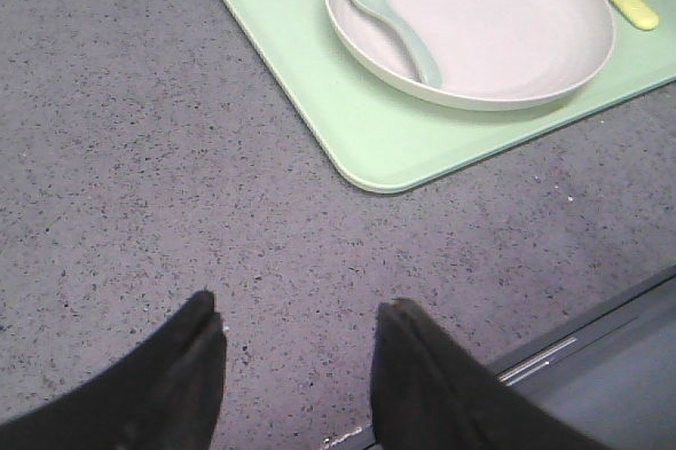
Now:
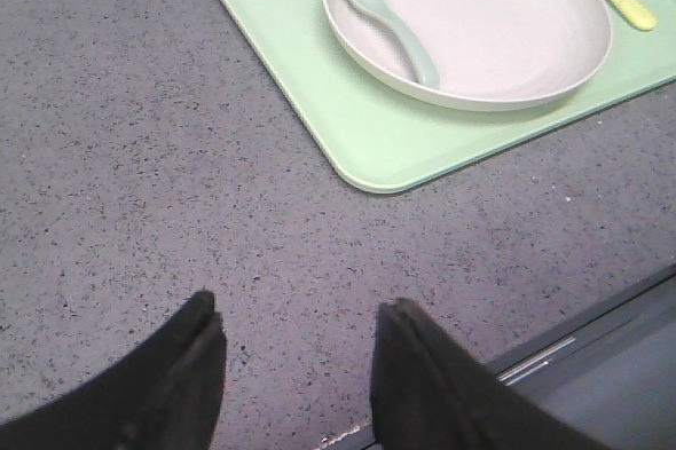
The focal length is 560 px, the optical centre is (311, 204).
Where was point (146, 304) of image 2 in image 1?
[147, 303]
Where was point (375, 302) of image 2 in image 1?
[376, 303]
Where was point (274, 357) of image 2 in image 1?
[276, 358]
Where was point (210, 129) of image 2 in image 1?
[211, 129]
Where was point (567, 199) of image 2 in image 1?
[570, 199]
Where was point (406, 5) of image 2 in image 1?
[407, 4]
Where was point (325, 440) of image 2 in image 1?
[327, 441]
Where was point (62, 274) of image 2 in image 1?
[63, 273]
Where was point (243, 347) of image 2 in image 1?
[245, 347]
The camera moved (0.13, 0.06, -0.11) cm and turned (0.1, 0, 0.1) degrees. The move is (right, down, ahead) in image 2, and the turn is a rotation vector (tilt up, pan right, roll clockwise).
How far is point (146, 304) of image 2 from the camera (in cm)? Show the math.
In image 1: (147, 303)
Lens distortion: small
Without the rotation = (147, 303) rotated by (-0.1, 0, -0.1) degrees = (147, 304)
Disparity in x = 147 - 146 = 1 px, too small to triangulate
Depth by eye: about 31.0 cm
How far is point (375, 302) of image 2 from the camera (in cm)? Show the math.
In image 1: (376, 303)
Lens distortion: small
Without the rotation = (376, 303) rotated by (-0.1, 0, -0.1) degrees = (376, 304)
Disparity in y = 304 - 302 = 2 px, too small to triangulate
Depth by eye: about 31.8 cm
